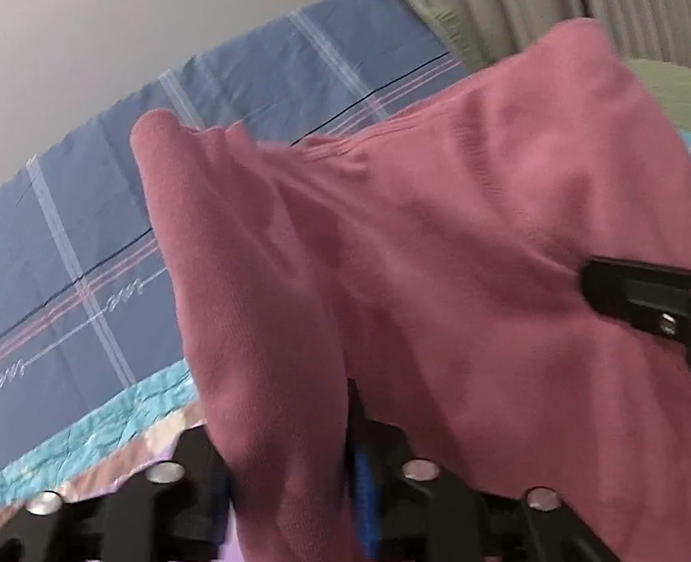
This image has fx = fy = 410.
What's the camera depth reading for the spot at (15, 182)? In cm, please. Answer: 58.7
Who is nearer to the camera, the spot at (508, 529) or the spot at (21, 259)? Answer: spot at (508, 529)
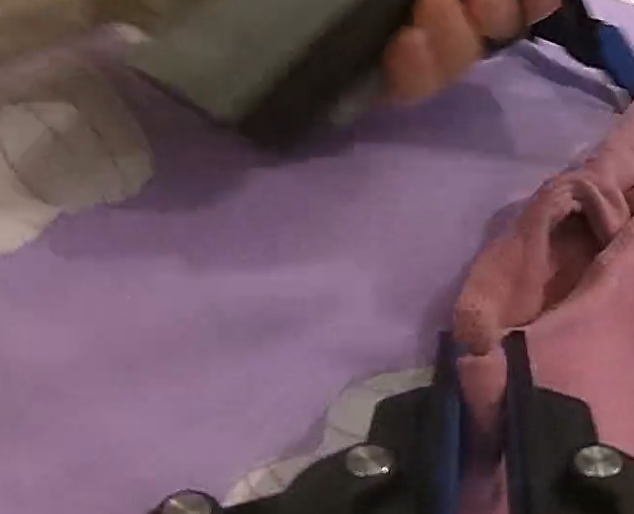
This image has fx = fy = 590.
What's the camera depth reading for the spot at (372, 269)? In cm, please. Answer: 14.9
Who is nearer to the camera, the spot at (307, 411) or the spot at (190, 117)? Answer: spot at (307, 411)
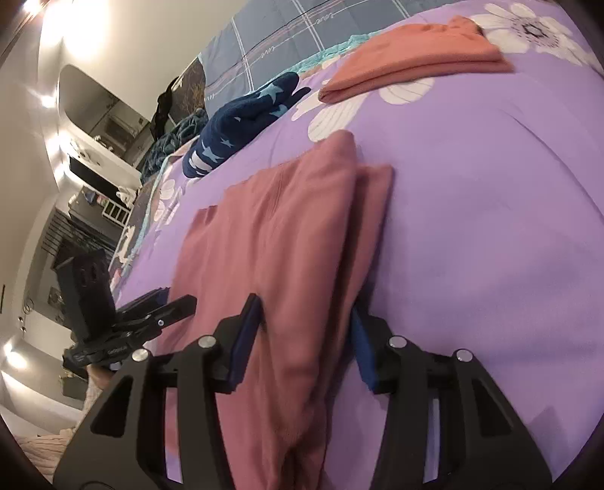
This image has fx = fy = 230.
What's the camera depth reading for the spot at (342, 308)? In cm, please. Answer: 9.7
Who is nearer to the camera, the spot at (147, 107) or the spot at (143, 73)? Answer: spot at (143, 73)
